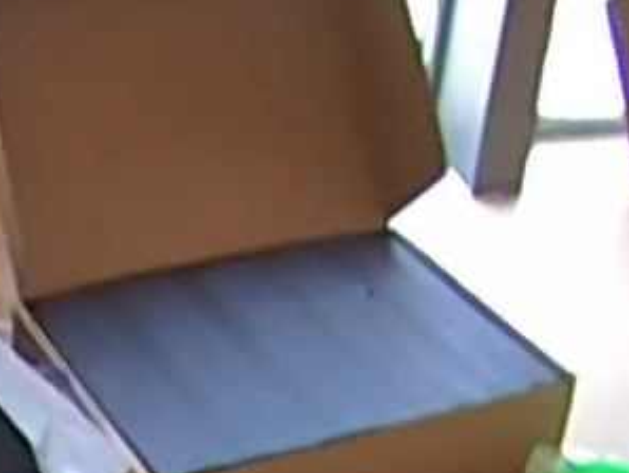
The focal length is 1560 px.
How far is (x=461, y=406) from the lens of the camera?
111.1 cm

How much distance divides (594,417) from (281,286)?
0.277 metres

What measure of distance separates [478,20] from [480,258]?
247 millimetres

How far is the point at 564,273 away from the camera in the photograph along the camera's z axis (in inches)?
58.73

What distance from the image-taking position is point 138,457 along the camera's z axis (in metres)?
1.030

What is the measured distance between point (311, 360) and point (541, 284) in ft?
1.429

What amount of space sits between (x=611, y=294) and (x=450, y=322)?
0.213 m

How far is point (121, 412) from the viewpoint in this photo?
1083mm

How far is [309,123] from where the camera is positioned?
1.418 m

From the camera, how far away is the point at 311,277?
1.275 meters

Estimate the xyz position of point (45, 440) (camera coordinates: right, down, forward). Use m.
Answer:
(-0.179, 0.135, 1.026)

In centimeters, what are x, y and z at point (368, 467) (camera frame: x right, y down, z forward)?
(3.8, 16.2, 109.7)

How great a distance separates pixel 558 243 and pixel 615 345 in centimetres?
24.3

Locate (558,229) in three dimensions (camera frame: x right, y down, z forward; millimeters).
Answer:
(232, -6, 1529)

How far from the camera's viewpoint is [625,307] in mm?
1350

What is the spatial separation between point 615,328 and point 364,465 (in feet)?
1.073

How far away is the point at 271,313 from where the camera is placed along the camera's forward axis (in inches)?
47.24

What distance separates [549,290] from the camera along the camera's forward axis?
1.510 meters
